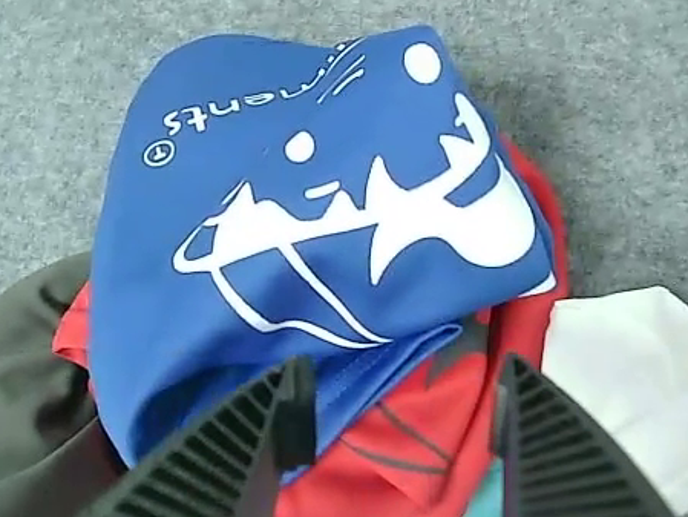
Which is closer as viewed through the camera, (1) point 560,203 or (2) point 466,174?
(2) point 466,174

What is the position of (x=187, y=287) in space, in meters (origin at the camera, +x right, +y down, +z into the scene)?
(-0.046, 0.008, 0.202)

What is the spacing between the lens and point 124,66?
0.374m

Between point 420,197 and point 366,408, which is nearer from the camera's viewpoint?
point 420,197

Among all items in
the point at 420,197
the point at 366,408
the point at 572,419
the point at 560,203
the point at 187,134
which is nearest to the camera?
the point at 572,419

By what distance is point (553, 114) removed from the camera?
30.8cm

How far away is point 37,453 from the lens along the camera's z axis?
0.264 m

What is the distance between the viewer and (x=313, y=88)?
9.83 inches

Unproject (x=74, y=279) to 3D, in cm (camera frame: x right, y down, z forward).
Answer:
(-12.0, 1.0, 31.1)

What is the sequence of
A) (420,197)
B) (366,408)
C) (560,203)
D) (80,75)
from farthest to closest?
(80,75), (560,203), (366,408), (420,197)

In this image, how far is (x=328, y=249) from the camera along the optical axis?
0.194m

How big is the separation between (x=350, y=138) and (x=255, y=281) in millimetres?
49

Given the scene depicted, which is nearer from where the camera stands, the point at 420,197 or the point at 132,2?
the point at 420,197

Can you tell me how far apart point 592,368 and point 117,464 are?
186 mm

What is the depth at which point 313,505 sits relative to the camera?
0.770ft

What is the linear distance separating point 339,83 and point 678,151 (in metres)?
0.162

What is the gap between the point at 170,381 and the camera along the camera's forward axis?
197 mm

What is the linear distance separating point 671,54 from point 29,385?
0.306m

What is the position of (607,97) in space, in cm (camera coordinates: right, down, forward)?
(11.6, -7.1, 30.4)

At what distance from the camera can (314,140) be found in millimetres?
203

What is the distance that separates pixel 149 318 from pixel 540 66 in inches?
8.33

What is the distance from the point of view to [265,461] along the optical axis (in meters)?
0.109

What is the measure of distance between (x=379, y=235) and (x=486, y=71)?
16.0cm
